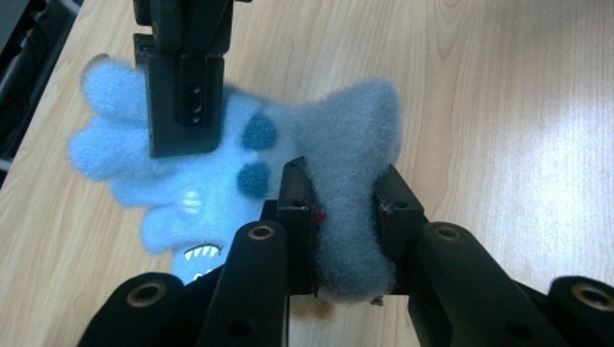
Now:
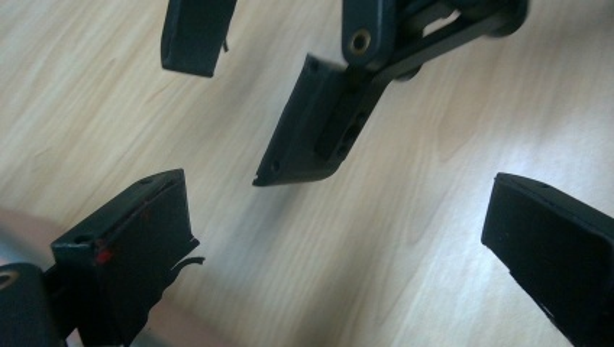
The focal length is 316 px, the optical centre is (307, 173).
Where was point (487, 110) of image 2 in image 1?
[454, 160]
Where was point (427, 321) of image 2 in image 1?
out of view
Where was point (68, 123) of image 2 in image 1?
[93, 263]
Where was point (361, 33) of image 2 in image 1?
moved
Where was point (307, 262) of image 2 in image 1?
out of view
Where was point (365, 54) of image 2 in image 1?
moved
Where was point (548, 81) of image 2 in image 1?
[509, 112]
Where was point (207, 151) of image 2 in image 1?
hidden
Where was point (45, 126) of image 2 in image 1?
[76, 270]
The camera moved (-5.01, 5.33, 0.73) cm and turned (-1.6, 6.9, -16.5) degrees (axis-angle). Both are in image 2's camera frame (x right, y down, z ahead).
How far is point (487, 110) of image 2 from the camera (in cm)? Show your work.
Match in image 1: (454, 160)
Lens distortion: small
Corrected for the turn = (454, 160) rotated by (1.6, -6.9, 16.5) degrees = (409, 187)
Disparity in x = 409 - 487 = -78 px
Pixels from centre = 409 - 307 = 102 px
Depth = (focal length * move right - pixels from centre * move ahead) / disparity = (316 * (-5.01) - 102 * 0.73) / (-78) = (-1583.16 - 74.46) / (-78) = -1657.62 / (-78) = 21.3 cm
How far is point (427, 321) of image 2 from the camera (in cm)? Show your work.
Match in image 1: out of view, so can't triangulate
Estimated depth ≈ 17.6 cm
